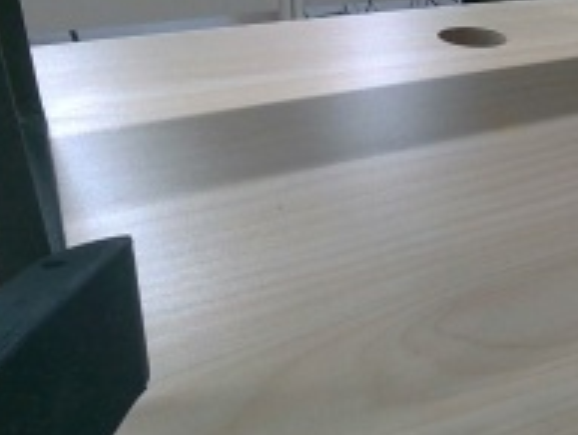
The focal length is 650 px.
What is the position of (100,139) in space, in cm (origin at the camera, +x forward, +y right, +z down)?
(40.3, -10.8, -4.6)

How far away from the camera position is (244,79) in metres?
0.483

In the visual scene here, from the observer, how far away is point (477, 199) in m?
0.320

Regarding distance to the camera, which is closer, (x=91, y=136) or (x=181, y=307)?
(x=181, y=307)

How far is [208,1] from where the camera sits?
4.802 ft

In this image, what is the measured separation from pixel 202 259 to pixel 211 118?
156 millimetres

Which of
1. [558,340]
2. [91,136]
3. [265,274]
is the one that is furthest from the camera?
[91,136]

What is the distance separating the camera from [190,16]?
147.0 cm

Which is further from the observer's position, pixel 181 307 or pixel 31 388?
pixel 181 307

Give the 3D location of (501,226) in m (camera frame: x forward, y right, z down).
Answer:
(0.297, 0.100, 0.004)

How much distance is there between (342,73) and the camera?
0.489 m

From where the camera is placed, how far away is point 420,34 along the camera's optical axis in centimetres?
57.6

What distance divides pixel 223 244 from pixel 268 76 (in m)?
0.224

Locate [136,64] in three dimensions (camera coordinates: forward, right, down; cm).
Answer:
(52.2, -11.4, -11.7)

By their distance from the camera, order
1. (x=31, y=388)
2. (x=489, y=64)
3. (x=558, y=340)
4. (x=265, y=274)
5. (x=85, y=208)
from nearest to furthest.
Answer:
(x=31, y=388), (x=558, y=340), (x=265, y=274), (x=85, y=208), (x=489, y=64)

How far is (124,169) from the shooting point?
368 mm

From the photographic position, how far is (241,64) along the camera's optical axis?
51.5 cm

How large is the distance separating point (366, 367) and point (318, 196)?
124mm

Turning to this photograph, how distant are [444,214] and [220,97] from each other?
204 mm

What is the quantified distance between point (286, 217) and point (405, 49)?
0.916 feet

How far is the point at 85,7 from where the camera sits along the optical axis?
1.390m

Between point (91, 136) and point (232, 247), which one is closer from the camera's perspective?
point (232, 247)

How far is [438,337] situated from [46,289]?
17.7 centimetres
